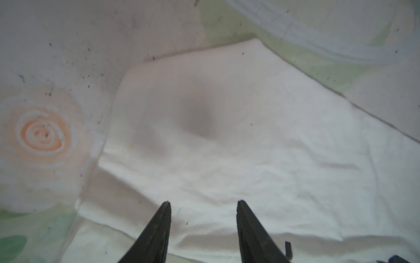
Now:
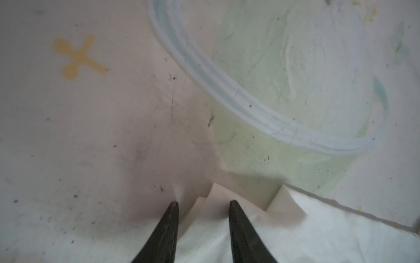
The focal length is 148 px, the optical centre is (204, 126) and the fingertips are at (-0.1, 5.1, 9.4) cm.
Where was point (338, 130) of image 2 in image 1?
[345, 33]
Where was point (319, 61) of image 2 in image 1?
out of view
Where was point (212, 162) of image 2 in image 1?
[198, 43]
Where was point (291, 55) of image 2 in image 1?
out of view
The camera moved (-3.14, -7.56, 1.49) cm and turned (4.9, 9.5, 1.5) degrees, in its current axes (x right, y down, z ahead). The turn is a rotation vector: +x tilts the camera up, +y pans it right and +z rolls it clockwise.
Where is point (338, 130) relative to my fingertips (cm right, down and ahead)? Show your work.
Same point in image 1: (345, 33)
Lens distortion: small
With the camera's turn undone = (345, 33) rotated by (-4.9, -9.5, -1.5) degrees = (298, 57)
Parallax in y = 57 - 130 = -73 px
Pixels from centre = 57 - 126 = -69 px
Depth = (focal length * move down - pixels from centre * move ahead) / parallax = (148 * (-7.56) - (-69) * 1.49) / (-73) = (-1118.88 - (-102.81)) / (-73) = -1016.07 / (-73) = 13.9 cm
Right of the camera = (x - centre x) * depth / focal length = (338 - 204) * 13.9 / 148 = 12.6 cm
Down from the camera = (y - centre y) * depth / focal length = (130 - 126) * 13.9 / 148 = 0.4 cm
Offset = (right, down, depth) - fingertips = (12.6, 0.4, 13.9) - (-0.1, 5.1, 9.4) = (12.7, -4.7, 4.5) cm
Would closing now pinch that exact spot? no
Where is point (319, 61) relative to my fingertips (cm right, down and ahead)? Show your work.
Same point in image 1: out of view, so can't triangulate
Depth by eye ≈ 13.3 cm
Right of the camera ≈ 10.4 cm
Down from the camera ≈ -5.5 cm
Offset = (right, down, depth) - fingertips = (10.4, -5.5, 13.3) - (-0.1, 5.1, 9.4) = (10.5, -10.6, 3.9) cm
Would closing now pinch that exact spot? no
